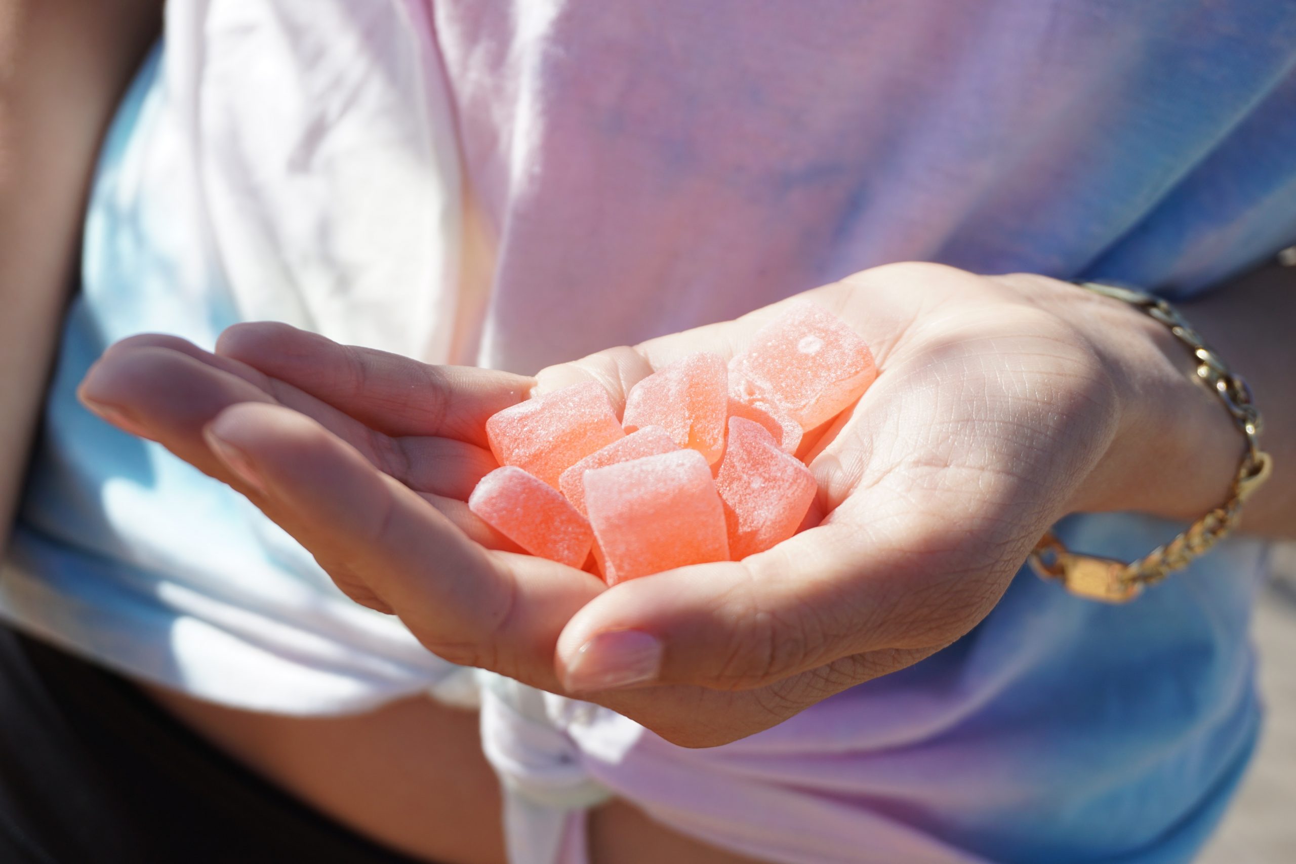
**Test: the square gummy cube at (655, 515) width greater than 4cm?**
No.

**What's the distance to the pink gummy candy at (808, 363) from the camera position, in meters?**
0.164m.

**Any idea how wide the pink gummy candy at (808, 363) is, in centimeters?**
1.9cm.

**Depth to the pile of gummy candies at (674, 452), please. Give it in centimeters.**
15.8cm.

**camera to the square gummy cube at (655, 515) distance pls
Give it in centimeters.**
14.7cm.

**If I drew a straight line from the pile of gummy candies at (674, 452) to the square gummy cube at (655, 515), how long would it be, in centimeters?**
1.4cm.

